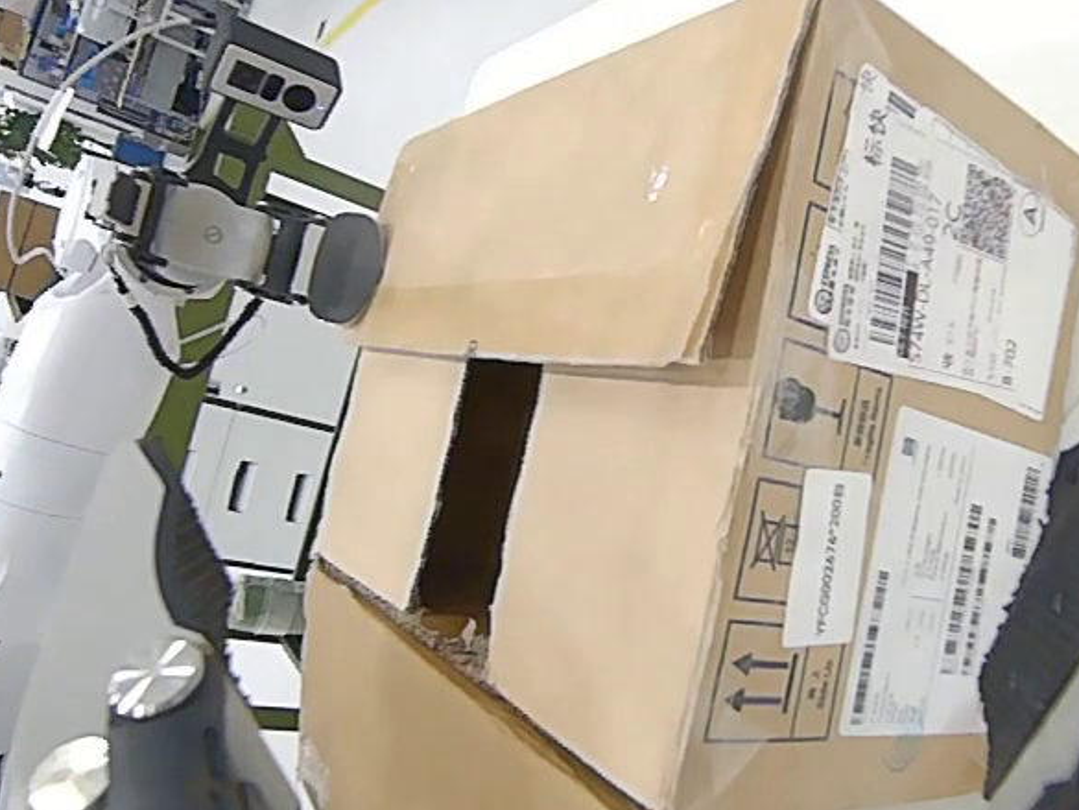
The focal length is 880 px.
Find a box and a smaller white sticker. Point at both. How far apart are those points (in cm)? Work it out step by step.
Box: pixel (698, 449), depth ~ 23.7 cm
Smaller white sticker: pixel (829, 550), depth ~ 24.6 cm
Difference in the image plane ~ 4.8 cm
Depth difference = 24.6 - 23.7 = 0.9 cm
Straight-line distance = sqrt(difference in the image plane**2 + depth difference**2) = sqrt(4.8**2 + 0.9**2) = 4.9 cm
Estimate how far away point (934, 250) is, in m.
0.264
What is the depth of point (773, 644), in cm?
23.7
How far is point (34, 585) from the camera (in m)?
0.528
